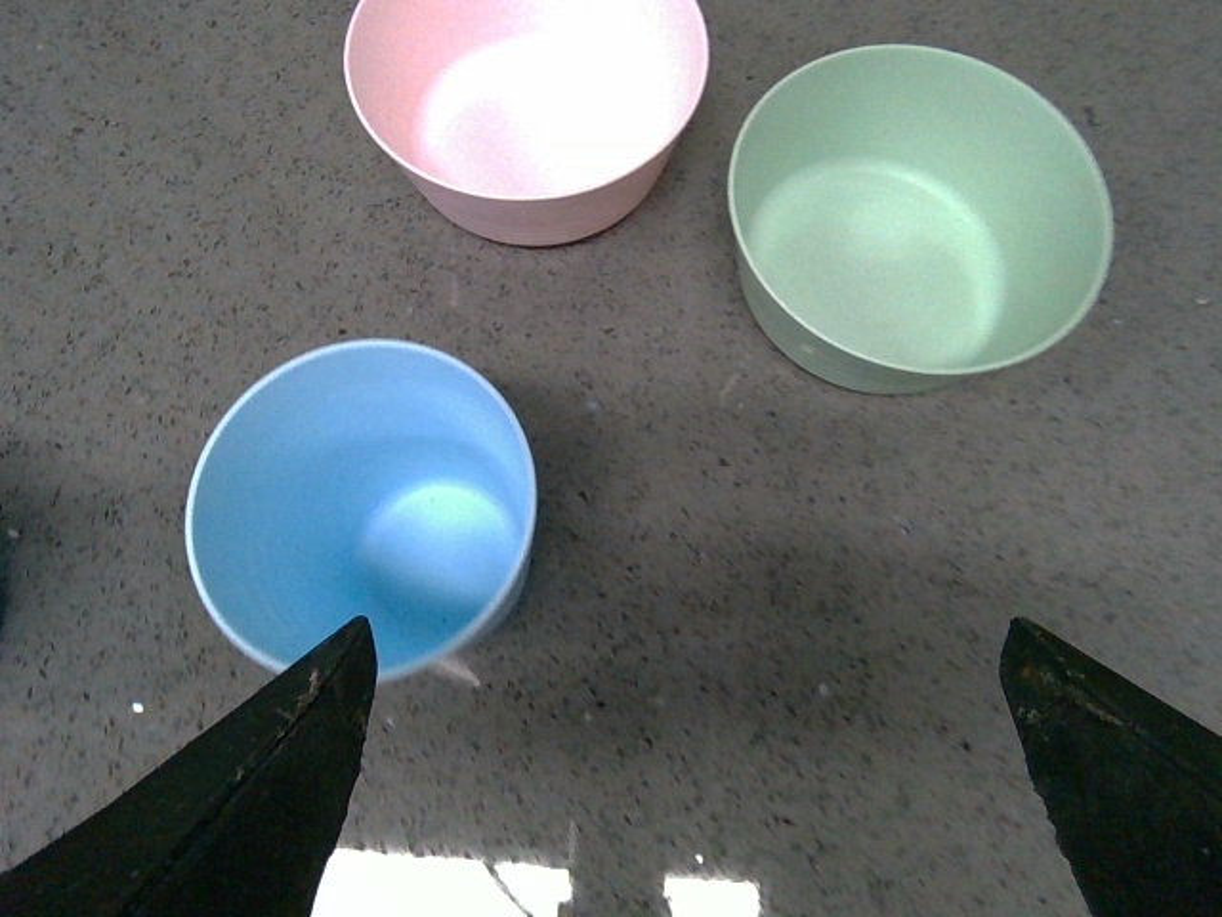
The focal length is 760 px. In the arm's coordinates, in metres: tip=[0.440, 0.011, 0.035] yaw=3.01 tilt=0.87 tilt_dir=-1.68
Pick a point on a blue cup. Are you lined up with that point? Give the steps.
Blue cup: pixel (363, 486)
Going straight down, the gripper lands at: (646, 697)
Offset right in the image ≈ -0.083 m
Offset up in the image ≈ 0.057 m
Image right, in the arm's axes = (cos(yaw), sin(yaw)) = (cos(3.01), sin(3.01)) = (-0.991, 0.131)
Image up, in the arm's axes = (-sin(yaw), cos(yaw)) = (-0.131, -0.991)
Move = offset right · image right + offset up · image up = -0.083 · (-0.991, 0.131) + 0.057 · (-0.131, -0.991) = (0.075, -0.067) m
Goal = tip + move = (0.440, 0.011) + (0.075, -0.067) = (0.515, -0.056) m
Distance to move = √(0.075² + (-0.067)²) = 0.101 m
Lined up (within 0.02 m)? 0.101 ≥ 0.02, so no
